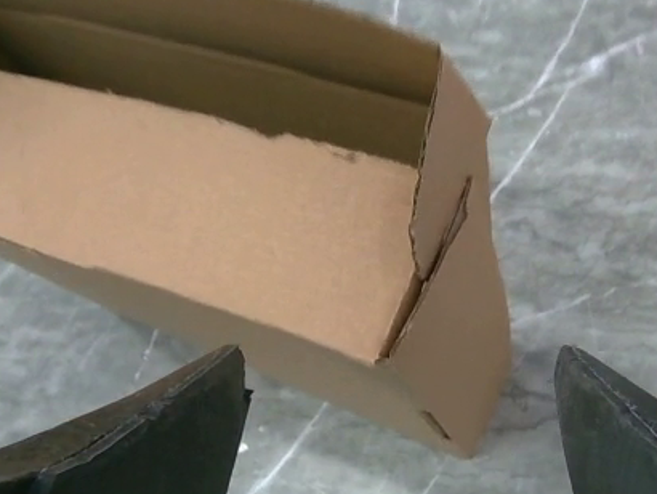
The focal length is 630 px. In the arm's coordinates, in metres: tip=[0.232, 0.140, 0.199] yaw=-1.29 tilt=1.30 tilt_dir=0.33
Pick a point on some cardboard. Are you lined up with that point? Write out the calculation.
Cardboard: pixel (239, 162)
Spot straight below the gripper: (489, 474)
Error right in the picture: about -0.055 m
Error up in the picture: about 0.071 m
Picture right, in the arm's axes = (cos(yaw), sin(yaw)) = (cos(-1.29), sin(-1.29)) = (0.277, -0.961)
Picture up, in the arm's axes = (-sin(yaw), cos(yaw)) = (0.961, 0.277)
Move = error right * picture right + error up * picture up = -0.055 * (0.277, -0.961) + 0.071 * (0.961, 0.277) = (0.053, 0.073) m
New position = tip + move = (0.232, 0.140) + (0.053, 0.073) = (0.285, 0.213) m
Distance to move = sqrt(0.053^2 + 0.073^2) = 0.090 m
Lined up (within 0.02 m)? 0.090 >= 0.02, so no
